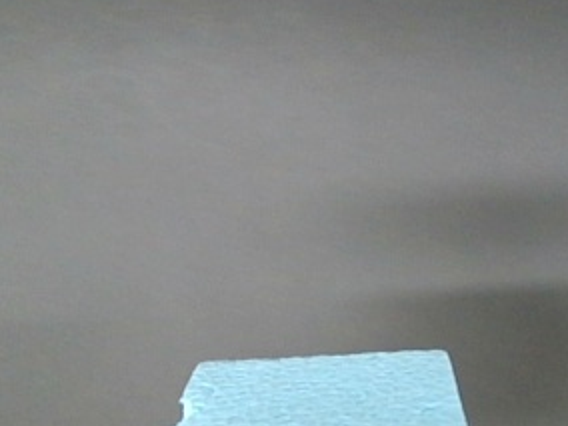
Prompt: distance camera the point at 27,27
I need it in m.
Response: roughly 0.397 m

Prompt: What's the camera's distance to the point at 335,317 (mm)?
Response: roughly 400 mm

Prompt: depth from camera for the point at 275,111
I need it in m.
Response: roughly 0.389 m

